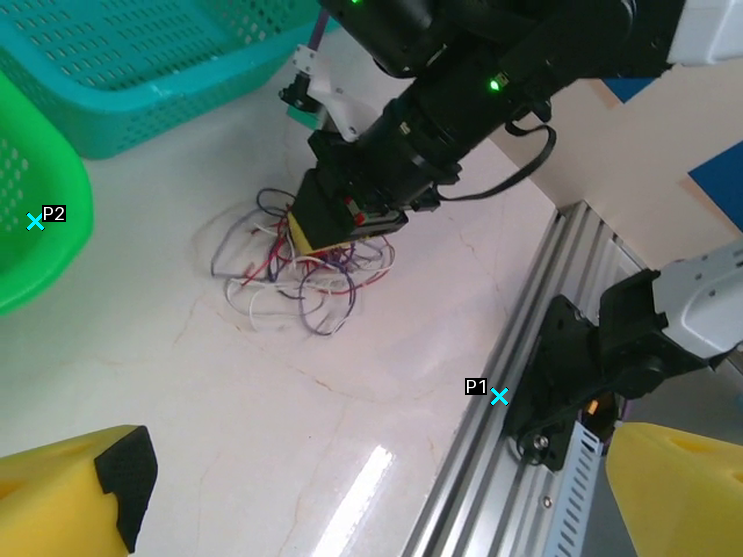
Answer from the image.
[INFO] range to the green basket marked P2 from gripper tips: 23.6 cm.
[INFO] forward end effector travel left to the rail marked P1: 27.2 cm.
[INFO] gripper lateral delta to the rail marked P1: Right 11.7 cm.
